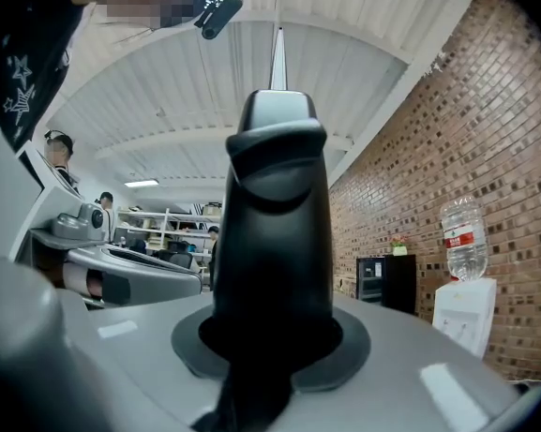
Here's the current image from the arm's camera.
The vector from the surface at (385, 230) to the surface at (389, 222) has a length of 80 mm.
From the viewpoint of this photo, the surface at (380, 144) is 1070 mm away.
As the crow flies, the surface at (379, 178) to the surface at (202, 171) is 2740 mm.
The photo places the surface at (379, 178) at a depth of 1129 mm.
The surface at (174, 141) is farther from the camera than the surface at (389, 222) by 549 mm.
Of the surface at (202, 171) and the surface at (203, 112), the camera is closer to the surface at (203, 112).
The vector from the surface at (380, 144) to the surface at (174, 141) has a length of 2373 mm.
